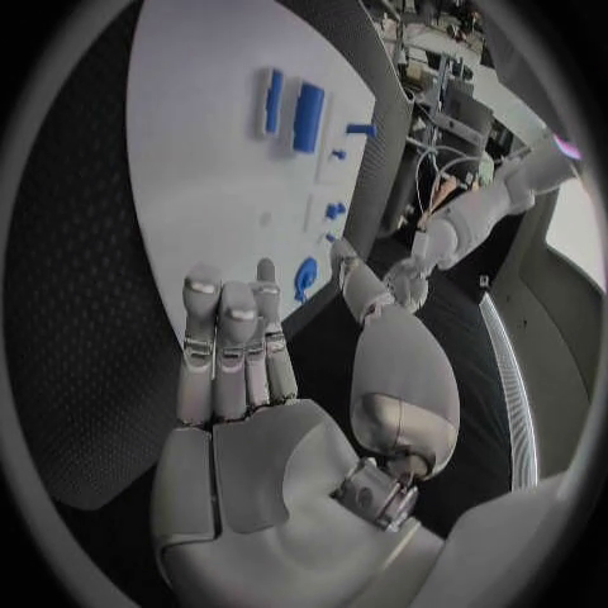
<question>which one closer to camera, the point at (218, 186) or the point at (214, 133)?</question>
<answer>point at (214, 133)</answer>
<question>Is the point at (174, 233) less than 2 inches from the camera? (Y/N)</question>
<answer>N</answer>
<question>For this image, determine the depth of the point at (251, 252). Use inches.</question>
<answer>8.2</answer>
<question>Is the point at (307, 151) in excess of 3 inches from the lens? (Y/N)</question>
<answer>Y</answer>
<question>From where the camera is, is the point at (248, 137) the more distant one compared to the point at (169, 184)? (Y/N)</question>
<answer>Y</answer>
<question>Estimate, in the real 3D scene, the distance from the point at (248, 137) to the point at (307, 151). Use inches.</question>
<answer>2.4</answer>
